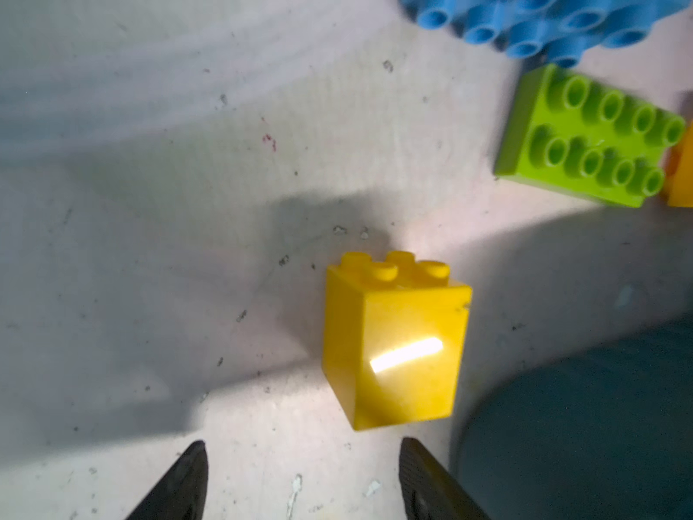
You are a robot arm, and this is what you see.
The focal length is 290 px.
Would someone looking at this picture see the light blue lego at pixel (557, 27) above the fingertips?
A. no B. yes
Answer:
B.
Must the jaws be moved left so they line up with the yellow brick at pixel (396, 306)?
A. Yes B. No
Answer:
B.
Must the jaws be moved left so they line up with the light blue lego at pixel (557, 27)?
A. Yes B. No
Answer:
B.
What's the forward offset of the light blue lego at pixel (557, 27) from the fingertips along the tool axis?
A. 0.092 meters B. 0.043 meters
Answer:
B.
